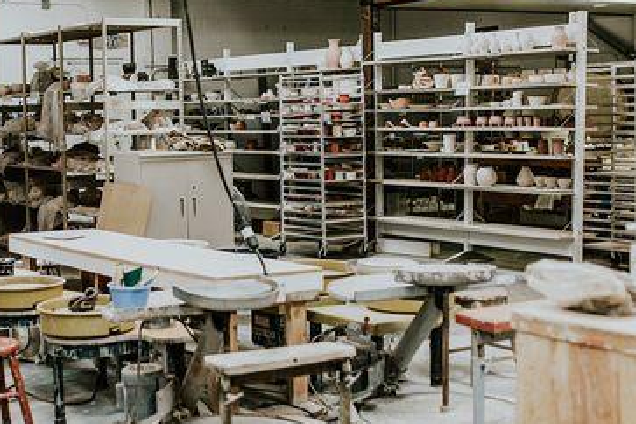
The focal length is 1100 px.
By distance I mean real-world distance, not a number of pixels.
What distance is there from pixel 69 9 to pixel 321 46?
4.05 meters

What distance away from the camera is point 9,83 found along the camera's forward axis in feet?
46.7

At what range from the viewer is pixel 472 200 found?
36.0ft

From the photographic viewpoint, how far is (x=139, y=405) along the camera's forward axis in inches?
198

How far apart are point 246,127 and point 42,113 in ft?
10.2

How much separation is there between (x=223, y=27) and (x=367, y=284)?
1127 cm

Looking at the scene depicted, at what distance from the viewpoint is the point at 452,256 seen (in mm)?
11160

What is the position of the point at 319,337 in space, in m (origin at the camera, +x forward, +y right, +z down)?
(5.92, 0.01, 0.67)

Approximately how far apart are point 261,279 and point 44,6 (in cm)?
1040

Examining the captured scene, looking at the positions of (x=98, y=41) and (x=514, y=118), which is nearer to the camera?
(x=514, y=118)

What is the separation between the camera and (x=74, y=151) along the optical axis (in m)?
11.2

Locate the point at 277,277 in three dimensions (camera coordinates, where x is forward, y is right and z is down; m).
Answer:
(5.28, -0.19, 0.32)

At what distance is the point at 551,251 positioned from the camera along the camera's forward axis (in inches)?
403

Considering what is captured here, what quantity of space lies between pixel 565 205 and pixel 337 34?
6.92 metres

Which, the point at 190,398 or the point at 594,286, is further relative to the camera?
the point at 190,398

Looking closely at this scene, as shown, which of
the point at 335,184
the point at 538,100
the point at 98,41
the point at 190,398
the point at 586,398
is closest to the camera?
the point at 586,398

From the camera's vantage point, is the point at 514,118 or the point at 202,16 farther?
the point at 202,16

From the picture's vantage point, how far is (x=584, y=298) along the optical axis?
8.45 feet

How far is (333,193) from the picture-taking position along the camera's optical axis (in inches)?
486

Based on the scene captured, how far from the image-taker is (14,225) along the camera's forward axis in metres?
12.9

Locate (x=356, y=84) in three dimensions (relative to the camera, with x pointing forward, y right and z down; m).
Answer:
(11.82, 0.41, -1.36)

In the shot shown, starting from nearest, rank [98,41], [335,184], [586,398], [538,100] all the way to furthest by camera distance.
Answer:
[586,398]
[538,100]
[335,184]
[98,41]

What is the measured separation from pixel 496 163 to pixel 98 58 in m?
6.33
